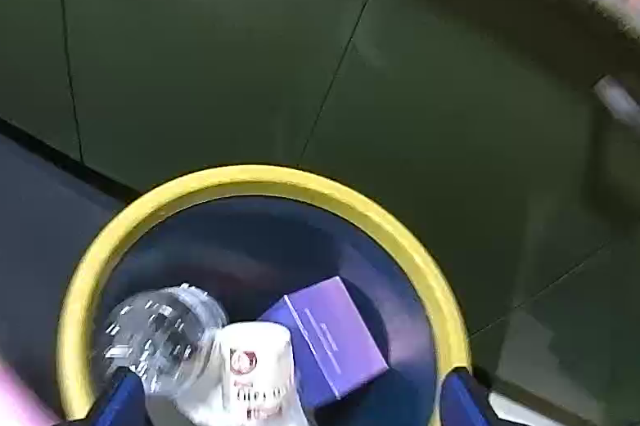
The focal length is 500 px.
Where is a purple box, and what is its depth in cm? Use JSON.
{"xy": [333, 339], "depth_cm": 34.1}
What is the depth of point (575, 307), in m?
0.68
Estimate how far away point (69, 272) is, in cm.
93.5
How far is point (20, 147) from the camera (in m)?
1.02
